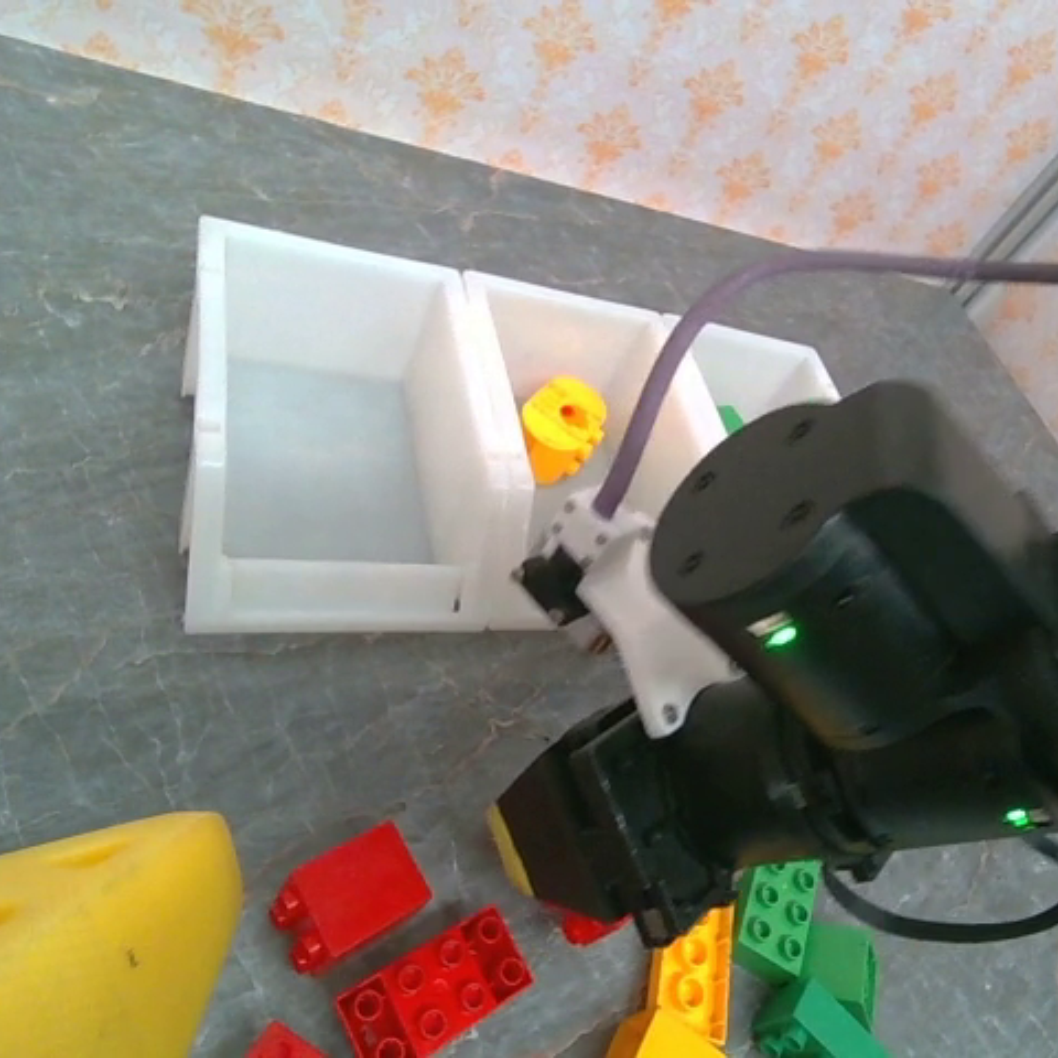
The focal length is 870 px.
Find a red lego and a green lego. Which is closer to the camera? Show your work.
Red lego: pixel (349, 893), depth ~ 29.0 cm
Green lego: pixel (779, 891), depth ~ 37.9 cm
Depths: 29.0 < 37.9
Closer to the camera: red lego
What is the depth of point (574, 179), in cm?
72.7
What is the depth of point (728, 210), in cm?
81.8
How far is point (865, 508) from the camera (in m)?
0.162
